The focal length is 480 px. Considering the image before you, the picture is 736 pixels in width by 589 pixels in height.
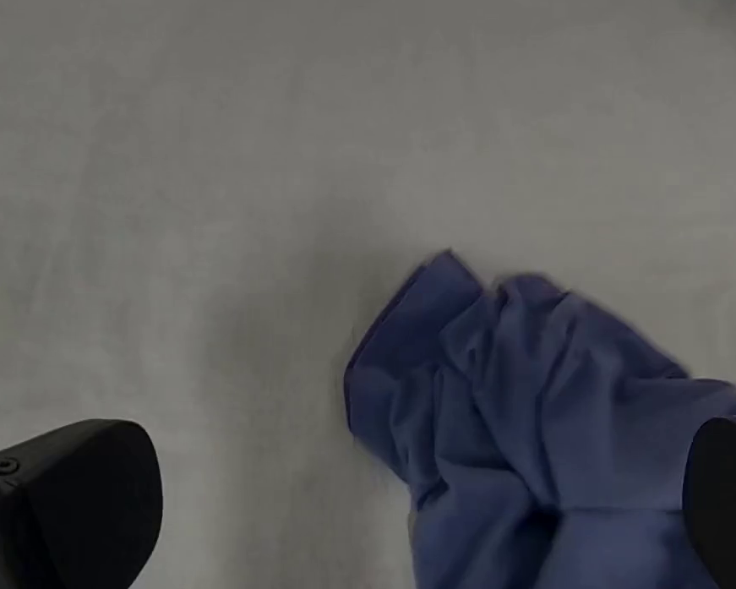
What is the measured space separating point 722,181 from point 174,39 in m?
0.486

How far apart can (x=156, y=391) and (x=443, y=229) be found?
186mm

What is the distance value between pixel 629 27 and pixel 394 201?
38.9 cm

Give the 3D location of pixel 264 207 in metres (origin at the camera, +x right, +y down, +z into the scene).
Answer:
(-0.062, -0.050, 0.278)

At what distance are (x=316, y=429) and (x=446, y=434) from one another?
2.56 inches

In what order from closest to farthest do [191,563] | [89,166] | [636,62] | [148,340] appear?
1. [191,563]
2. [148,340]
3. [89,166]
4. [636,62]

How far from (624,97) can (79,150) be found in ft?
1.461

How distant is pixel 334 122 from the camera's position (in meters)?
0.311

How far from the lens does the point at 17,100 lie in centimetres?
29.0

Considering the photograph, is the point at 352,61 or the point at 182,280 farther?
the point at 352,61

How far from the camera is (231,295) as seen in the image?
0.255 meters

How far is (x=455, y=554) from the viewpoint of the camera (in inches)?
7.44

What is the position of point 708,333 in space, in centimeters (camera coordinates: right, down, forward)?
(22.7, 3.8, 27.2)

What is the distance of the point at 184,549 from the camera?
0.666ft

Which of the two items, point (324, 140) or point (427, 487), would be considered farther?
point (324, 140)

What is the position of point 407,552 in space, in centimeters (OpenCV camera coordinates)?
(1.6, 12.6, 21.4)

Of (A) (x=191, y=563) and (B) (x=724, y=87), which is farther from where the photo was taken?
(B) (x=724, y=87)

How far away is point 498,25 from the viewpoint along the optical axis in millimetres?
388

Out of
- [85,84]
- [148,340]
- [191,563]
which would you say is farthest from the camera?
[85,84]

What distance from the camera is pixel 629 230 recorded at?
30.0cm

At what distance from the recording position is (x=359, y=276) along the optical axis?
0.268 m

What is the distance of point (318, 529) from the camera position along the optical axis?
0.215 meters

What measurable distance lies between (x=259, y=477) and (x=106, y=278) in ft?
0.444
